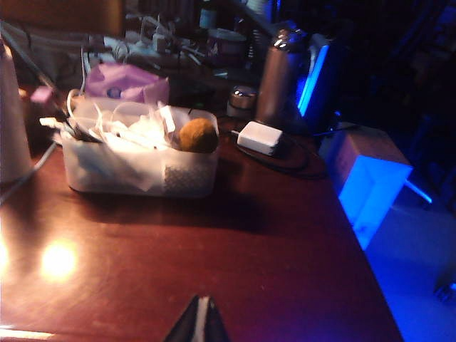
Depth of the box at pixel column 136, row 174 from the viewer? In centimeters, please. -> 47 centimeters
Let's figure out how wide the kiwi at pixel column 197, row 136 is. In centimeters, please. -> 6 centimeters
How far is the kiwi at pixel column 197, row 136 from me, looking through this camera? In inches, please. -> 18 inches
